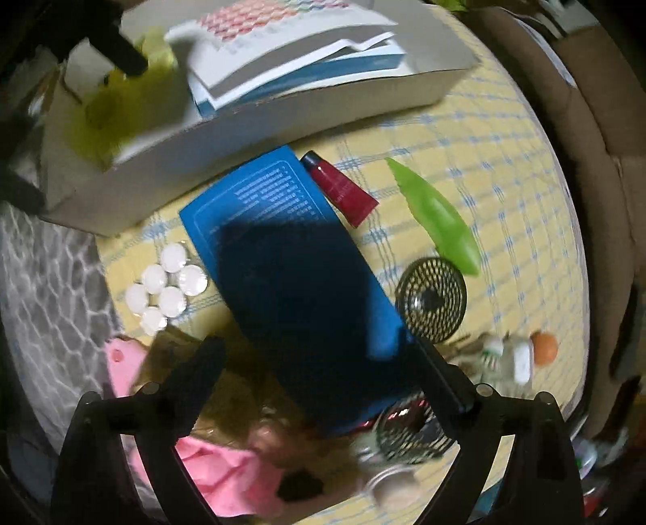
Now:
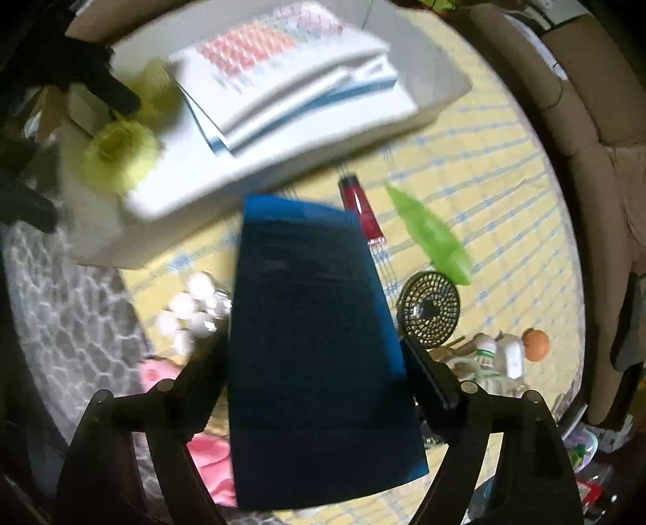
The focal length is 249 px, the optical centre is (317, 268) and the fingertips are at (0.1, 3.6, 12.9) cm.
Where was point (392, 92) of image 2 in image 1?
[396, 68]
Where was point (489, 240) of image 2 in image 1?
[497, 229]
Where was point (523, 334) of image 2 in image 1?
[531, 335]
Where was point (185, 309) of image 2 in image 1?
[156, 283]
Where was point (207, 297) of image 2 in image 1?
[180, 269]
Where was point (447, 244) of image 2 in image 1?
[454, 228]
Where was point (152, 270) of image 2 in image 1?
[126, 239]
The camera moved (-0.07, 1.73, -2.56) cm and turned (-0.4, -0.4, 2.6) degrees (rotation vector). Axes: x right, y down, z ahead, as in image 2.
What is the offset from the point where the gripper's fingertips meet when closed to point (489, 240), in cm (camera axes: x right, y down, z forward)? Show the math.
Same point in image 1: (497, 229)
Lens distortion: too large to triangulate
Depth by eye ≈ 20.7 cm
Right of the camera ≈ 17.4 cm
Down from the camera ≈ -2.8 cm
From the fingertips = (right, down, depth) − fingertips = (17.4, -2.8, 20.7) − (0.1, 3.6, 12.9) = (17.3, -6.4, 7.8) cm
Between the fingers? no
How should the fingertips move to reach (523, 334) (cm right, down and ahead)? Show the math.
Same point in image 1: (531, 335)
Lens distortion: too large to triangulate
Depth by eye ≈ 21.3 cm
Right of the camera ≈ 24.5 cm
Down from the camera ≈ 7.9 cm
From the fingertips = (right, down, depth) − fingertips = (24.5, 7.9, 21.3) − (0.1, 3.6, 12.9) = (24.4, 4.3, 8.4) cm
Between the fingers? no
